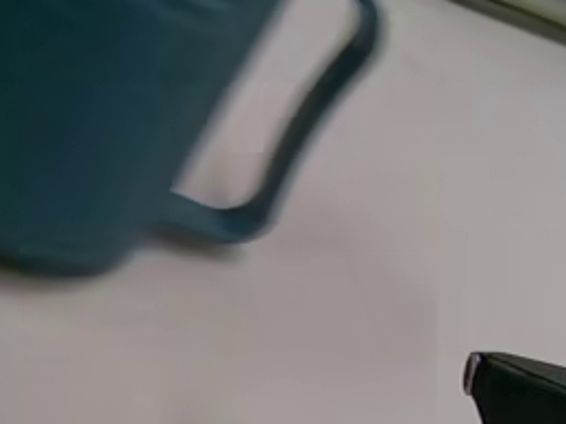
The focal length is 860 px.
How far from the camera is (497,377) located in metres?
0.102

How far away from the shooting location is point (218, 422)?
18.0 cm

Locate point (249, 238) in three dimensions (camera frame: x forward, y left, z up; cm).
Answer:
(24.0, 1.0, -0.7)

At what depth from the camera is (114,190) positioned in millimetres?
189

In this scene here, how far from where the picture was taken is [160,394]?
0.597 ft

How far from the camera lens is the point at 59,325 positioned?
191mm

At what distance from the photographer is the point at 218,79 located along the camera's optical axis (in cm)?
19.0

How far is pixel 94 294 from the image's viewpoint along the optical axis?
0.672ft

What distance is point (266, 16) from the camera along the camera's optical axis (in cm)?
19.1

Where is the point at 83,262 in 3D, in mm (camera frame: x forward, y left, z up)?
(198, 47, -11)

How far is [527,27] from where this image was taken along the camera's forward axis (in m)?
0.591

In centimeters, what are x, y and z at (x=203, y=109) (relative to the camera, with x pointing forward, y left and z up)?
(19.4, 1.8, 2.2)
